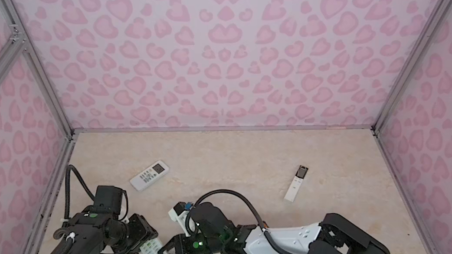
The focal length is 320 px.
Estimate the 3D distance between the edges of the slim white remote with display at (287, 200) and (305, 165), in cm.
14.5
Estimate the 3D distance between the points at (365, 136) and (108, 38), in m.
0.967
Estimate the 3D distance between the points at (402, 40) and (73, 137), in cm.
116.6
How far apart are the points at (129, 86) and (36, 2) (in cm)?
35.1
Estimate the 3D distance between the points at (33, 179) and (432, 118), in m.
1.268
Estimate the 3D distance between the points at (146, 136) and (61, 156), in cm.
32.2
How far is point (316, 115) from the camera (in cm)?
123.1
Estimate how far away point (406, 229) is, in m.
0.974
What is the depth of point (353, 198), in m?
1.043
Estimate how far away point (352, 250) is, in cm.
54.4
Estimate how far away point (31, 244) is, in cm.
97.6
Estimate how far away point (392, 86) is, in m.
1.132
